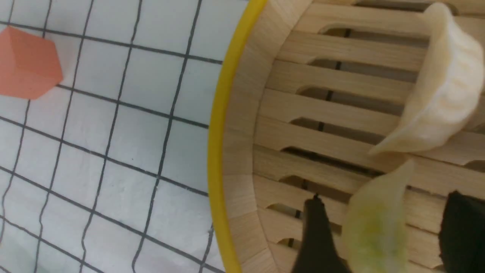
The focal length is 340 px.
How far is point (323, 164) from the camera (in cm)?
15.2
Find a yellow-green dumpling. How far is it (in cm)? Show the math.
Position in the image: (373, 227)
Edges: (347, 213), (404, 217)
Size in pixels = √((404 − 347)² + (217 − 213)²) = 57 px
Physical size ≈ 2.1 cm
Depth = focal length × physical size / size in pixels = 340 × 2.1 / 57 = 12.5 cm
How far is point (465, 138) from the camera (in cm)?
13.1
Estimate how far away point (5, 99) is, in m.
0.301
